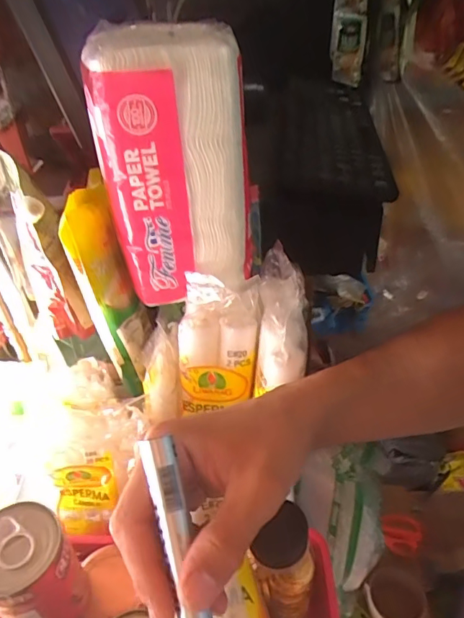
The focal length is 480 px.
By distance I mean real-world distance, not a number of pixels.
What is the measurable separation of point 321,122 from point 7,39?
0.440 metres

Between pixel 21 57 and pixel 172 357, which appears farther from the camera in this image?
pixel 21 57

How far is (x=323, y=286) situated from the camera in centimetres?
72.3

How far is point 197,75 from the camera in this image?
1.012 ft

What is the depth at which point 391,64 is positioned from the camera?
2.270ft

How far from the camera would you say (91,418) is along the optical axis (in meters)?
0.398

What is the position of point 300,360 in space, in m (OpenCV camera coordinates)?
(0.049, 0.037, 0.342)

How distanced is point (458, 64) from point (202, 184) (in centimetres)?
76.0

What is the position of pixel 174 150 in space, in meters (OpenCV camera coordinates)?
(-0.041, -0.112, 0.338)

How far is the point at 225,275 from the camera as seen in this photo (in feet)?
1.334

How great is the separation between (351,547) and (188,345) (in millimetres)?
242

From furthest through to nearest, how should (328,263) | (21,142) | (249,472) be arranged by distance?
(21,142) > (328,263) > (249,472)

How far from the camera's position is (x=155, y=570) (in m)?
0.215

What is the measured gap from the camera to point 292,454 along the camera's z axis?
10.16 inches

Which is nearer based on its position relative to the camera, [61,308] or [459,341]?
[459,341]

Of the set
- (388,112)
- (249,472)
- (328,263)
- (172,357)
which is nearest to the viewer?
(249,472)

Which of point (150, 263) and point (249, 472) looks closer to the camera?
point (249, 472)

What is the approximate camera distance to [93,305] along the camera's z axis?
411 mm

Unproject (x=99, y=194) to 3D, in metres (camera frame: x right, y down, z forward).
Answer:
(-0.110, -0.094, 0.395)

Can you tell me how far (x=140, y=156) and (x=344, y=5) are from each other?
21.46 inches

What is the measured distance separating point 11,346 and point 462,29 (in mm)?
1501

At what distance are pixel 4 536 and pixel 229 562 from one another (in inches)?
6.17

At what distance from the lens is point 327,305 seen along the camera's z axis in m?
0.672
